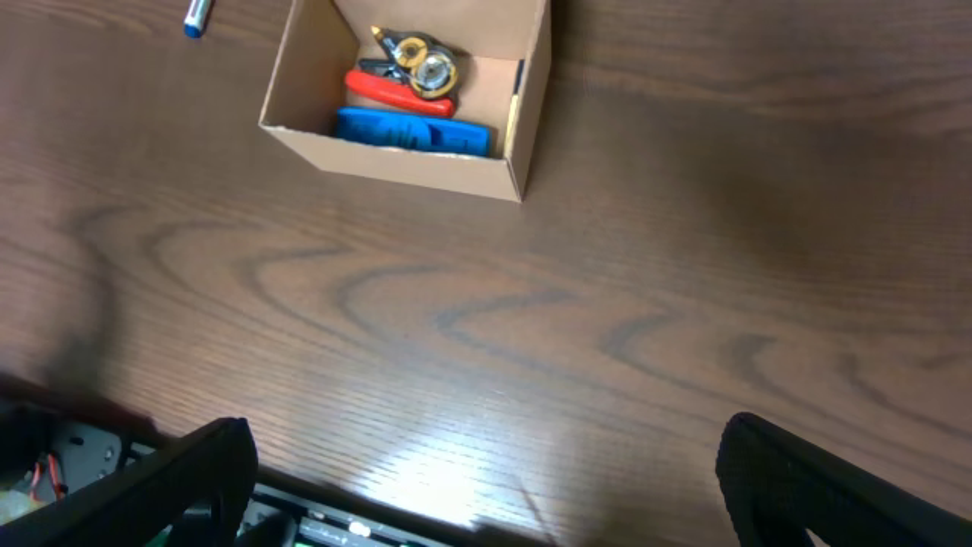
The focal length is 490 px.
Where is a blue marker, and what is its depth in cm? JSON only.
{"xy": [193, 25], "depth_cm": 48.9}
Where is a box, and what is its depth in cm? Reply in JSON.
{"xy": [494, 31], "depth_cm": 41.0}
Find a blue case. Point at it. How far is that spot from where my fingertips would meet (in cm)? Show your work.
Where the fingertips would meet: pixel (480, 452), depth ≈ 9.5 cm
Blue case: pixel (369, 126), depth ≈ 42.7 cm
Ahead = object depth − fingertip depth = 42.7 − 9.5 = 33.2 cm
Right of the fingertips ≈ -9.7 cm
Down from the fingertips ≈ -16.0 cm
Straight-line distance = √(ahead² + right² + down²) = √(33.2² + (-9.7)² + (-16.0)²) = 38.1 cm
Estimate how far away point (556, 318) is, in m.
0.402
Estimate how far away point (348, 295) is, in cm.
43.3
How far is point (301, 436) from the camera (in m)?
0.420
